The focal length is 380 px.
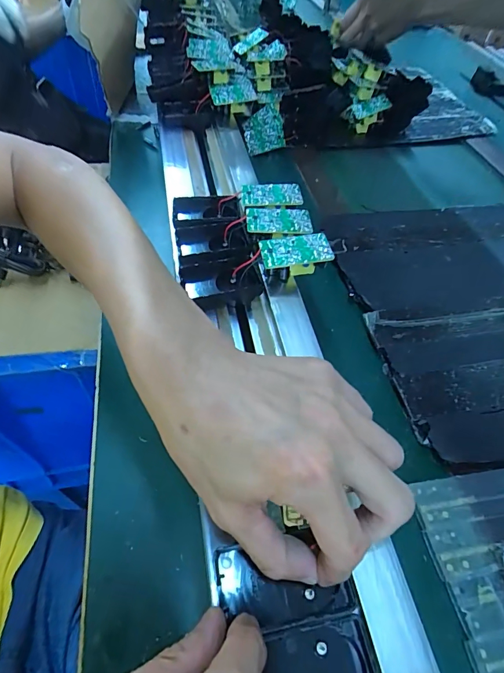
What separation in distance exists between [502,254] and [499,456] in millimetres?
291

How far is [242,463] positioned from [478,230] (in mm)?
516

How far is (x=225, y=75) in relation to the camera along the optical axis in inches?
21.67

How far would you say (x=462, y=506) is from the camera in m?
0.298

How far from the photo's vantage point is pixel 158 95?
0.549m

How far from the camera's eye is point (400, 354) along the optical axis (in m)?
0.381

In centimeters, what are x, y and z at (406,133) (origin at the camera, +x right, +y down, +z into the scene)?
(28.8, -37.8, 70.2)

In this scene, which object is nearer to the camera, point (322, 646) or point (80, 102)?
point (322, 646)

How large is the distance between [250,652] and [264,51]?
2.626 feet

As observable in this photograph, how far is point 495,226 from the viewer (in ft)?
1.752

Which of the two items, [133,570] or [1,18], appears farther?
[1,18]

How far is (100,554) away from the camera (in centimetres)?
27.3

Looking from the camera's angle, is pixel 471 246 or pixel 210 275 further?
pixel 471 246

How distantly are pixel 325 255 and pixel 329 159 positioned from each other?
38.9 cm

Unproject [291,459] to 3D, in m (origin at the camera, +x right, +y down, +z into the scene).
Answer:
(0.017, 0.051, 0.158)

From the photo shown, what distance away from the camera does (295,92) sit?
60.4 cm

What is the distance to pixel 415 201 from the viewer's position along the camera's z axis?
0.561 metres

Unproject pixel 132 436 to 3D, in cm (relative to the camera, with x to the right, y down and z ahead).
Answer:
(-10.4, 8.7, 32.7)

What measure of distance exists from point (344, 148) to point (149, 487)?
2.067ft

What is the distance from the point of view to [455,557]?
27.4cm

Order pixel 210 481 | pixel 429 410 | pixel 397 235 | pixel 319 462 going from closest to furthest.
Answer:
pixel 319 462
pixel 210 481
pixel 429 410
pixel 397 235

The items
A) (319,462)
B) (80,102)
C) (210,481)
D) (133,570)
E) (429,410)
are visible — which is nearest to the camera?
(319,462)

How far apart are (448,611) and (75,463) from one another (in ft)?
1.827
